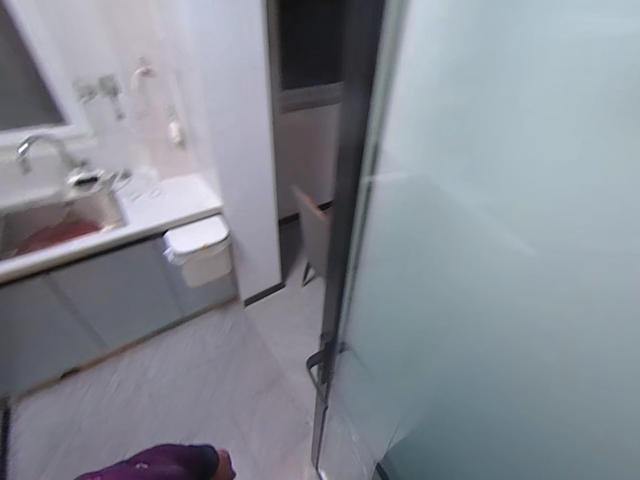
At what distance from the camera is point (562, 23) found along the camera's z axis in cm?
48.2

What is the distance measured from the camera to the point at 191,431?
1429 millimetres

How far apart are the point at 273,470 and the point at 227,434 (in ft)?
0.897

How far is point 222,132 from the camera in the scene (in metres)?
1.329

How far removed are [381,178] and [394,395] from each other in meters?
1.016

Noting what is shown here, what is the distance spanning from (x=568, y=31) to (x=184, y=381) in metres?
1.943

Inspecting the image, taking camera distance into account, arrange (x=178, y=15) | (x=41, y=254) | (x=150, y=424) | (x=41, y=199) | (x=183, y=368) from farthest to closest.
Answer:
(x=183, y=368), (x=150, y=424), (x=41, y=199), (x=41, y=254), (x=178, y=15)

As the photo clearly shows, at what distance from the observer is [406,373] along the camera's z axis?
4.655 feet

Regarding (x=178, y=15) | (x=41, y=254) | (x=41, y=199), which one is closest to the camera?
(x=178, y=15)

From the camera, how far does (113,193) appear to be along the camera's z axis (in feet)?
4.551

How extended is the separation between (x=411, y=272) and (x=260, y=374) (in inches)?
37.78

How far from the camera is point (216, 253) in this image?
1.367m

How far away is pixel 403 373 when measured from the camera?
1420 mm

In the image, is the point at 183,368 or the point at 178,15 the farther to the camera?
the point at 183,368

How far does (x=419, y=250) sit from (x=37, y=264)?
1637 millimetres

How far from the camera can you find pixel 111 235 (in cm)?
131.9

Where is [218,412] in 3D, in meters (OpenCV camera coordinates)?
(-0.507, 0.860, 1.483)

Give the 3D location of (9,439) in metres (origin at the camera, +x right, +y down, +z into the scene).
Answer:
(-1.542, 0.991, 1.482)

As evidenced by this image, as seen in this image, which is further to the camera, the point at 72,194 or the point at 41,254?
the point at 72,194

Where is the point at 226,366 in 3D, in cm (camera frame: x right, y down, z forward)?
(-51.9, 70.1, 165.5)

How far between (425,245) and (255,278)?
99.7 cm

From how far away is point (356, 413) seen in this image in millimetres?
1377

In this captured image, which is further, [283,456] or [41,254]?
[283,456]
